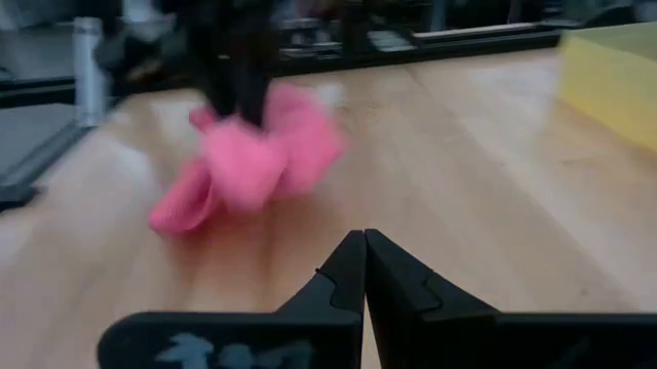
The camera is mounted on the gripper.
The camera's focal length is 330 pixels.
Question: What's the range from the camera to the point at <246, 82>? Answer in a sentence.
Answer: It's roughly 23.1 centimeters from the lens.

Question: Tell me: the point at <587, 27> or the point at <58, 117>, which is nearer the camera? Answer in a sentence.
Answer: The point at <58, 117> is closer to the camera.

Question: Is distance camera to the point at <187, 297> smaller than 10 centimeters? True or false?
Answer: False.

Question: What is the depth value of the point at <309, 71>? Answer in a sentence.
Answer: I'd estimate 51.1 centimeters.

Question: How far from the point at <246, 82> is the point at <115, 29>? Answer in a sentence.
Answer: I get 35.3 centimeters.

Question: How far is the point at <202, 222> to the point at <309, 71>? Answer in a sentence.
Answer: They're about 34.0 centimeters apart.

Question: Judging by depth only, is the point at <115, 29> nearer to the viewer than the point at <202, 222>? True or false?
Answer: False.

